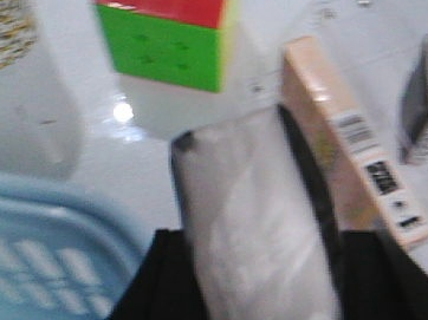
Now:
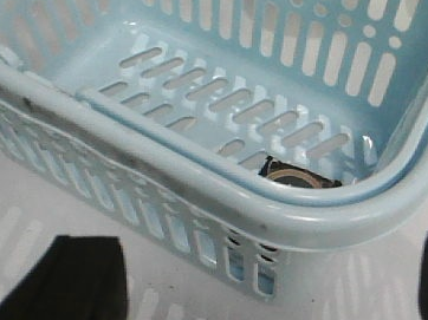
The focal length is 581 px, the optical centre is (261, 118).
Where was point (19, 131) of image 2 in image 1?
out of view
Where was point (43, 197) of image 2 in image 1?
out of view
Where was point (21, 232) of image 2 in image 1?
out of view
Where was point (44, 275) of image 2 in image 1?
on the gripper
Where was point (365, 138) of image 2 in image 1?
out of view
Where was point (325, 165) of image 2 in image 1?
out of view
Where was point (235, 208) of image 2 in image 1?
out of view
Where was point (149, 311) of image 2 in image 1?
out of view
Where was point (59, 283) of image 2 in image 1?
on the gripper
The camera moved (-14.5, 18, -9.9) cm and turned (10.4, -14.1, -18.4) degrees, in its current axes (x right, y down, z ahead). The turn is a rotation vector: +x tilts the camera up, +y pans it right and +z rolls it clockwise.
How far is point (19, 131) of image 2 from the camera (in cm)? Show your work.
In image 1: out of view, so can't triangulate
Estimated depth ≈ 35.5 cm
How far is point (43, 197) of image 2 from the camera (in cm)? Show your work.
In image 1: out of view, so can't triangulate
Estimated depth ≈ 41.5 cm
